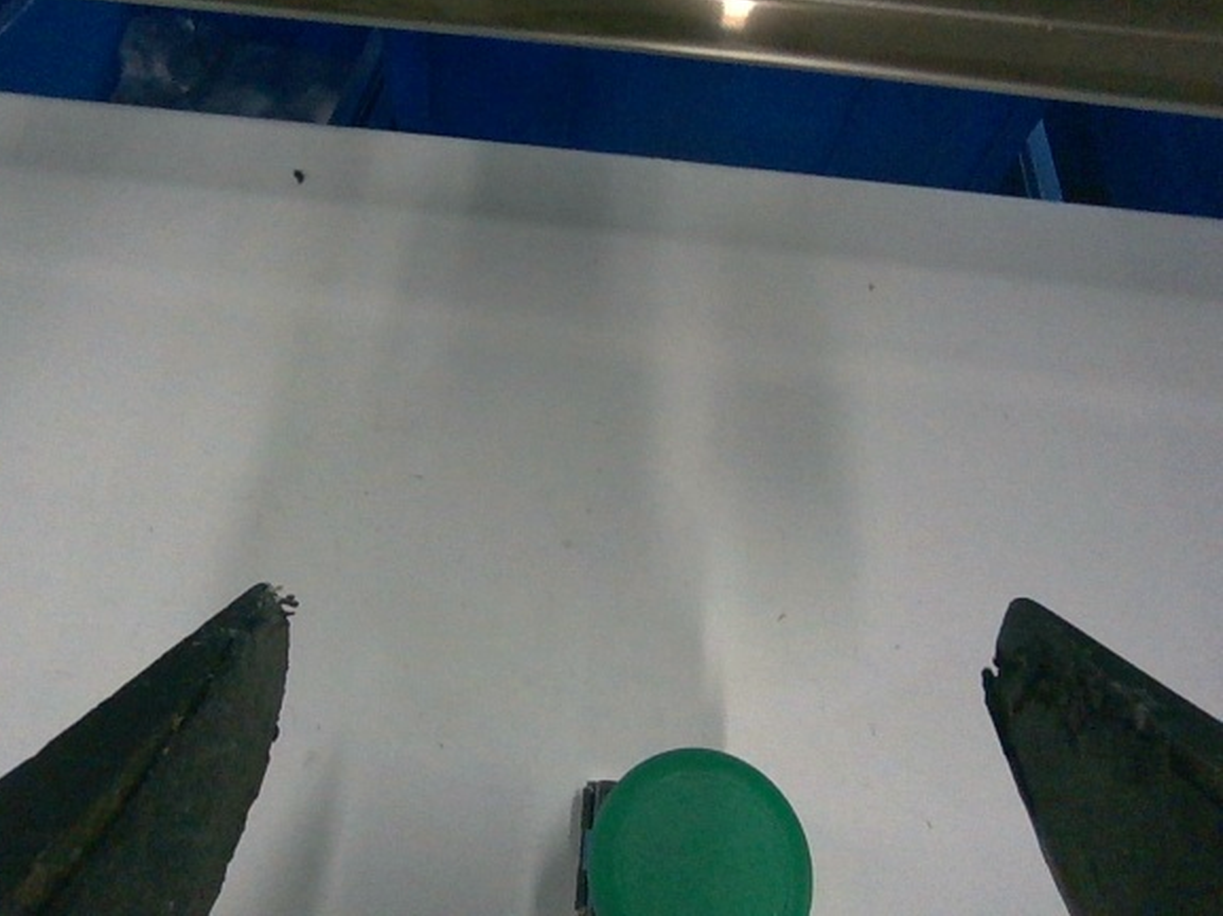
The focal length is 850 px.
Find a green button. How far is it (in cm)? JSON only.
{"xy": [702, 832], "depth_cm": 13.9}
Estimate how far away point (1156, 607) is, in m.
0.242
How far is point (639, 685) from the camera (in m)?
0.225
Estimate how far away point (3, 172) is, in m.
0.306
